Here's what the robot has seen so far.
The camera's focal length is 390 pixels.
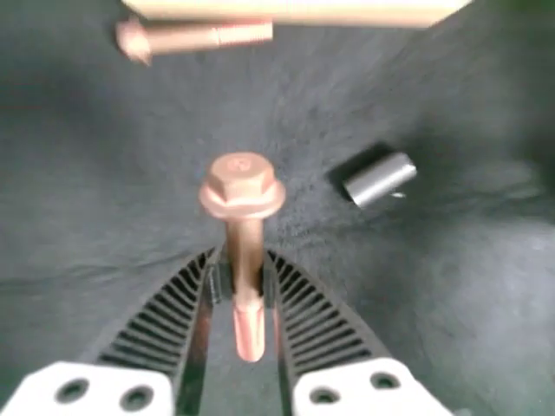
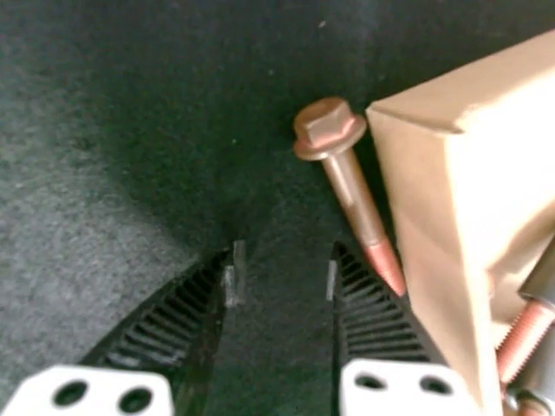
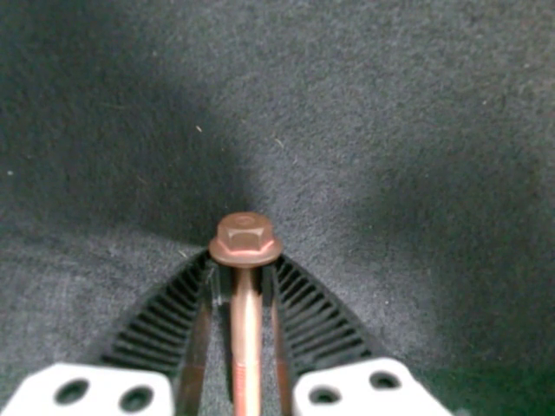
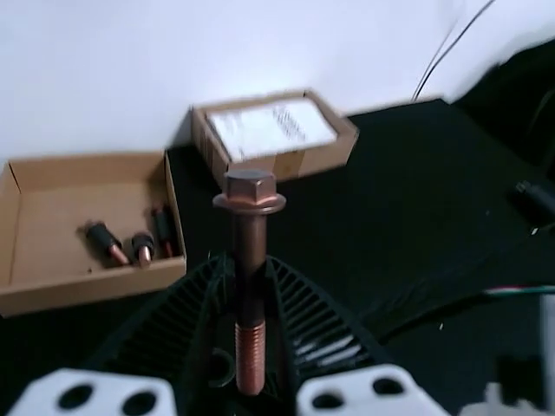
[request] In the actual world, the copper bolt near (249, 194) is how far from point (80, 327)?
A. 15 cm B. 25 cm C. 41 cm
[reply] B
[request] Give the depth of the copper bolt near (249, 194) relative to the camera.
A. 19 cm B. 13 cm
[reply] B
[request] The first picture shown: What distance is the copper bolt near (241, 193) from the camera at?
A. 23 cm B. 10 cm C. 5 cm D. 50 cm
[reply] B
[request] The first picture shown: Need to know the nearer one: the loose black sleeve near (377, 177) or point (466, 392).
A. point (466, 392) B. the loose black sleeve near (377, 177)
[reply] B
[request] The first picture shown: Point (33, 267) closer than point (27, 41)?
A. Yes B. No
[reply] B
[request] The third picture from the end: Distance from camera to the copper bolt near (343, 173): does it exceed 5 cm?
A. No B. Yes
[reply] B
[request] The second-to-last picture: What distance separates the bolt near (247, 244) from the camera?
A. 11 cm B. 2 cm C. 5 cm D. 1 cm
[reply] A
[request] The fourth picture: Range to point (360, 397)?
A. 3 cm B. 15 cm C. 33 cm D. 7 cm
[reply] D
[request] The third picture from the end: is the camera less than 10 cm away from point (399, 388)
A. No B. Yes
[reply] B
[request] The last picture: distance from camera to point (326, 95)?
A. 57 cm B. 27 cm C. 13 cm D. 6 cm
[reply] A
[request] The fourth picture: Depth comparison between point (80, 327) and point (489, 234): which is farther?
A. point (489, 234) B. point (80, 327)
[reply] A
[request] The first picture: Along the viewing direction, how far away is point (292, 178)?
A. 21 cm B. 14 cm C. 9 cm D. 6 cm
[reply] A
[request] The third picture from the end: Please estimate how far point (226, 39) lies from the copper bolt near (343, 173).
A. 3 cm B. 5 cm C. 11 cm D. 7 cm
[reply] B
